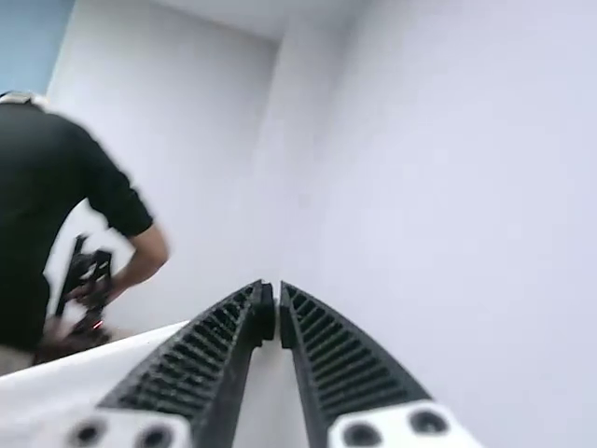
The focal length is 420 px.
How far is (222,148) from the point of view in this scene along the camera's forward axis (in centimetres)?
201.2

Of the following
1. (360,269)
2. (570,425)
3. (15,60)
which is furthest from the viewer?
(15,60)

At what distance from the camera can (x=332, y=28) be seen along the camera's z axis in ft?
6.183

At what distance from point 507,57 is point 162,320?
5.352 feet

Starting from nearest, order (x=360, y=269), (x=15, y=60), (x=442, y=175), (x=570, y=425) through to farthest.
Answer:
(x=570, y=425) → (x=442, y=175) → (x=360, y=269) → (x=15, y=60)

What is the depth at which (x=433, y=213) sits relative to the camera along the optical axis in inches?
34.14

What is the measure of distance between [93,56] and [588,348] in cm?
210.7

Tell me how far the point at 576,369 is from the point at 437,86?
2.265 feet

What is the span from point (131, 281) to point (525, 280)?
0.772 meters

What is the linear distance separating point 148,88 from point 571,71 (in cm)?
176.6

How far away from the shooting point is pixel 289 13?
192.0cm

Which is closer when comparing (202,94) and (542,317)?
(542,317)

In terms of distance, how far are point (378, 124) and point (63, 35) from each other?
1.555 metres

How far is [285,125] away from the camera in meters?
1.821

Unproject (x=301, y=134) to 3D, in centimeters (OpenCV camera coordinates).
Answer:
(3.9, -36.0, 182.3)

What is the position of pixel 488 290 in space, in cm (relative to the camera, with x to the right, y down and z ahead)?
(30.8, 11.4, 67.0)

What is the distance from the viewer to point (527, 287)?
1.972ft

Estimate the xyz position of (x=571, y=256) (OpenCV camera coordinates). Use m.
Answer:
(0.360, 0.049, 0.549)

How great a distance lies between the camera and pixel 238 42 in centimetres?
208.0

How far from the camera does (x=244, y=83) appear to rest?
2067 mm

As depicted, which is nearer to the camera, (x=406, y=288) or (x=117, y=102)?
(x=406, y=288)

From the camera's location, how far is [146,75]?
1977mm

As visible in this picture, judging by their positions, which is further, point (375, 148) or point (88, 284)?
point (375, 148)
